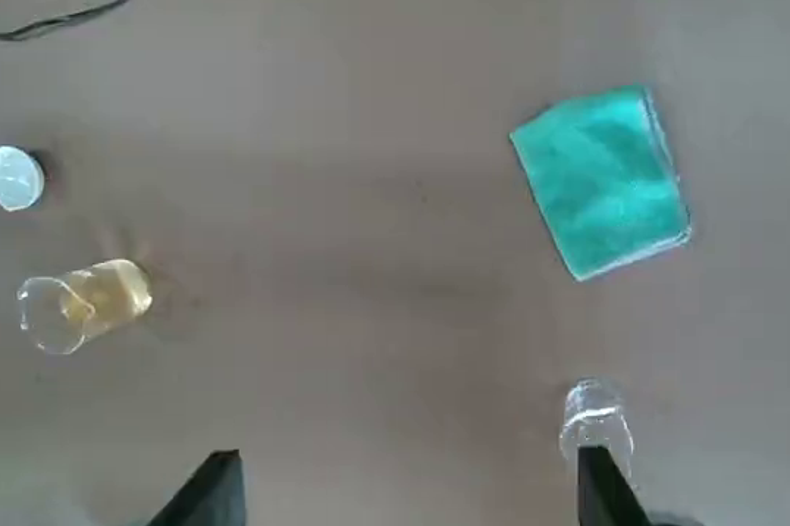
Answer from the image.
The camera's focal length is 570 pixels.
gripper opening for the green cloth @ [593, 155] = 11.4 cm
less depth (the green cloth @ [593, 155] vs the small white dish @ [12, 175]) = the green cloth
